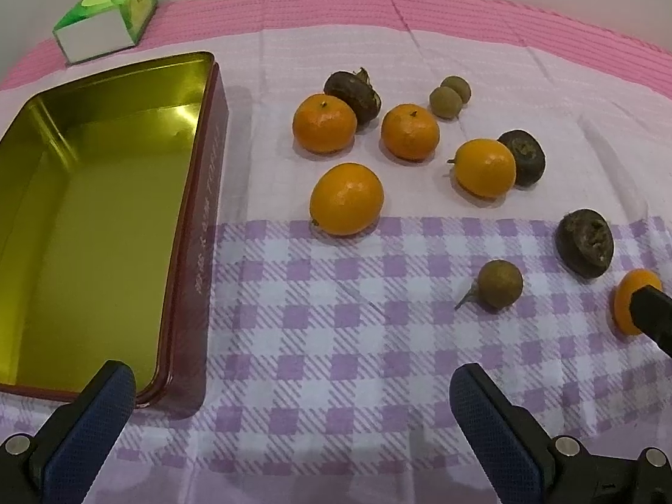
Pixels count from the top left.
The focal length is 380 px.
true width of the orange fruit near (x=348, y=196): 0.040 metres.
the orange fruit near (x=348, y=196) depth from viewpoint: 0.187 metres.
